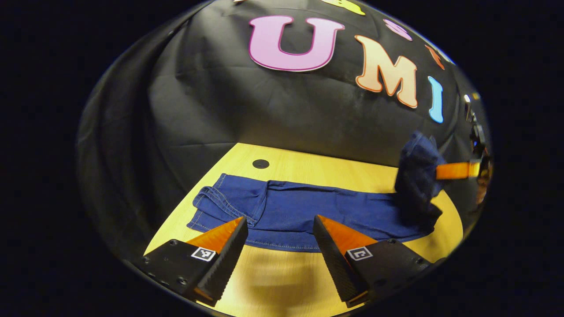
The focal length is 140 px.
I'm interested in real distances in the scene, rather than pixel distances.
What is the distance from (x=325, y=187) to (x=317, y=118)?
26.7cm

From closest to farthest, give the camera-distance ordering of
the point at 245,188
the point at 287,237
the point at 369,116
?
1. the point at 287,237
2. the point at 245,188
3. the point at 369,116

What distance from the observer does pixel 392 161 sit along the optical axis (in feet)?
1.680

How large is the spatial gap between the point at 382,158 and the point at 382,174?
0.100m

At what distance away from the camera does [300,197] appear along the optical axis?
312 millimetres

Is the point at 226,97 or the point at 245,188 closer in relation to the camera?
the point at 245,188

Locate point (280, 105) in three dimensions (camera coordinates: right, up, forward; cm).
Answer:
(-0.8, 21.0, 43.6)

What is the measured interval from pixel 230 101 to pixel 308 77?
281mm

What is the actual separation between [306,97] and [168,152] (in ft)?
1.947

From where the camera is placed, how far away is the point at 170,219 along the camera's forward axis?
0.194m

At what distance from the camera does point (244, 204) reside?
26.5cm

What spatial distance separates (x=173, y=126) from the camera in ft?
1.373

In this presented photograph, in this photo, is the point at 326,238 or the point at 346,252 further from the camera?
the point at 326,238

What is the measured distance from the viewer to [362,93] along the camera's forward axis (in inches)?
14.51

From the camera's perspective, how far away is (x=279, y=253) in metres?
0.185

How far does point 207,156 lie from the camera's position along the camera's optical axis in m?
0.524

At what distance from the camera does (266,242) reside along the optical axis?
7.87 inches

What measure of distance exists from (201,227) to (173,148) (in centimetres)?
44.3

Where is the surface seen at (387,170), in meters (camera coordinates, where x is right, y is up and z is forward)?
(0.461, -0.048, 0.489)

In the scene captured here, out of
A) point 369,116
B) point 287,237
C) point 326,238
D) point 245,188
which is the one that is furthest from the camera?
point 369,116

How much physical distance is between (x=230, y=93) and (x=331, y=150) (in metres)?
0.444

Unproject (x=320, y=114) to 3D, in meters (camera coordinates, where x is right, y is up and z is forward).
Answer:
(0.130, 0.179, 0.439)
